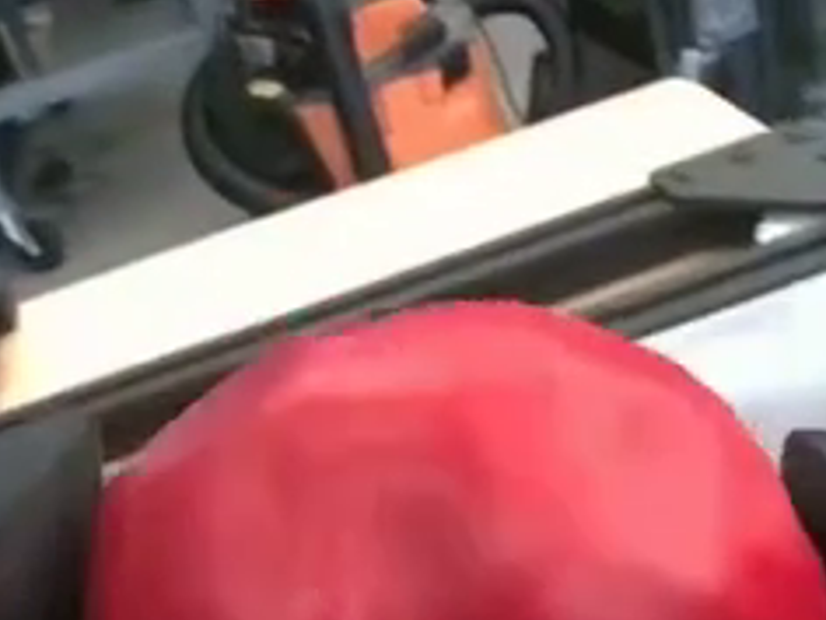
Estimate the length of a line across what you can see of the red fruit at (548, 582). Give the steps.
True size ≈ 5.8 cm
Opposite edges: (86, 618), (822, 561)
Size in the image = √((822 − 86)² + (618 − 561)²) = 738 px
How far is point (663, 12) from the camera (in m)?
1.811
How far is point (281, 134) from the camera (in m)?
1.923
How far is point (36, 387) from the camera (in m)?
0.411
